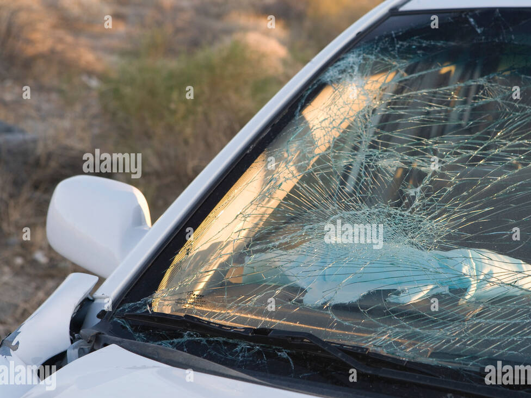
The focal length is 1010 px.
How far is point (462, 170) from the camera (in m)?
1.848
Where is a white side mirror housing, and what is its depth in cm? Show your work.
Location: (96, 221)
Edge pixels: (47, 221), (151, 222)
Size in pixels = sqrt((151 - 47)^2 + (222 - 221)^2) = 104 px
Actual size: about 20.0 cm
Depth = focal length * actual size / size in pixels = 1010 * 20.0 / 104 = 194.2 cm
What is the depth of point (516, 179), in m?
1.808
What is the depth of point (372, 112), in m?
1.984
